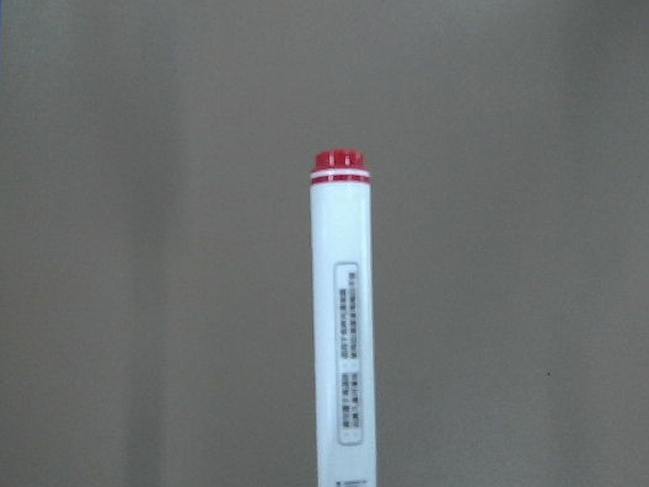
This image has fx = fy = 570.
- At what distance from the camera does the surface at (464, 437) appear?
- Approximately 30.1 cm.
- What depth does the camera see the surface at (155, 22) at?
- Approximately 27.7 cm.
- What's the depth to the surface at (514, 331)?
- Approximately 30.2 cm.
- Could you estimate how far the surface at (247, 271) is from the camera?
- Approximately 28.6 cm.
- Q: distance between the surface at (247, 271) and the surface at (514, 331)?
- Approximately 14.3 cm.
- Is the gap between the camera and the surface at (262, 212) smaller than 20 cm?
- Nope.
